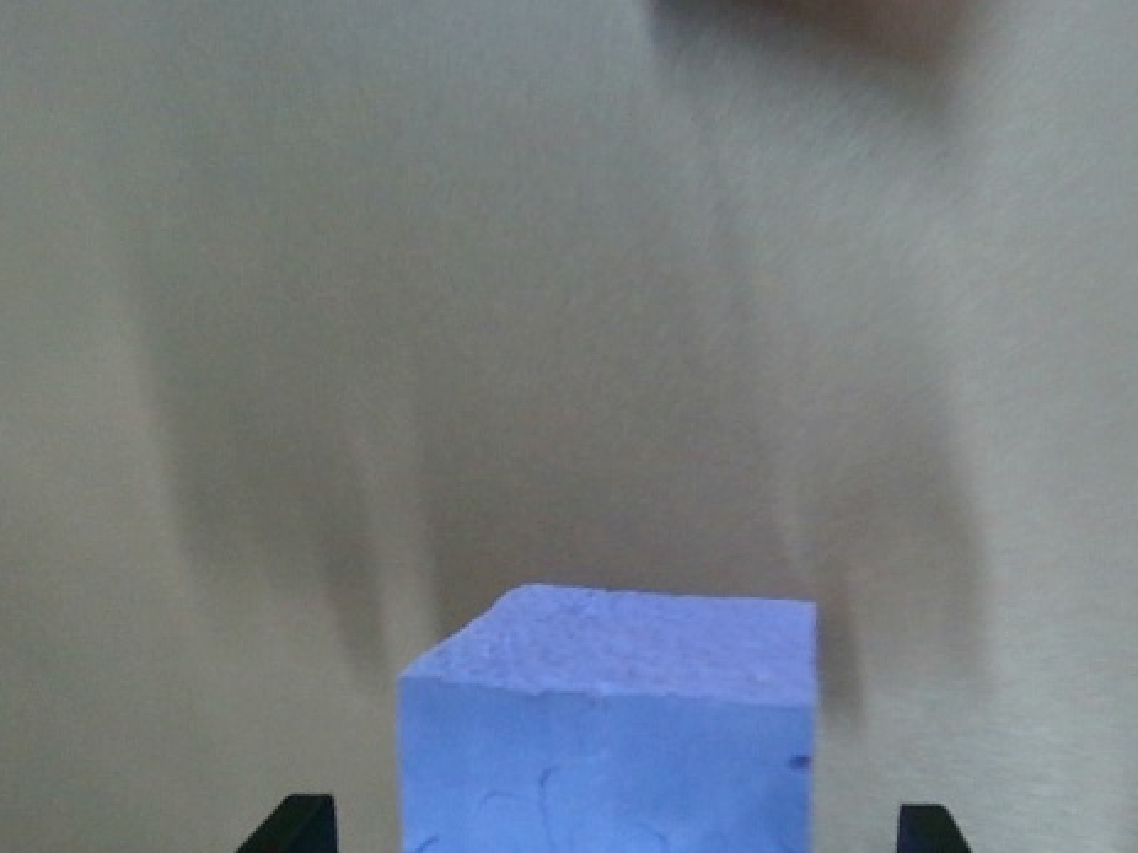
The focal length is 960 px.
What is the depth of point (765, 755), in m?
0.13
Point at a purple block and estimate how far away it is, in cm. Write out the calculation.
Position in the image: (608, 746)
Endpoints: (404, 828), (807, 828)
Size in pixels = 807 - 404 = 403 px
True size ~ 5.7 cm
Distance from the camera = focal length * true size / size in pixels = 960 * 5.7 / 403 = 13.6 cm
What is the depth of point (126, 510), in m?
0.20
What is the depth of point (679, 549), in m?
0.19
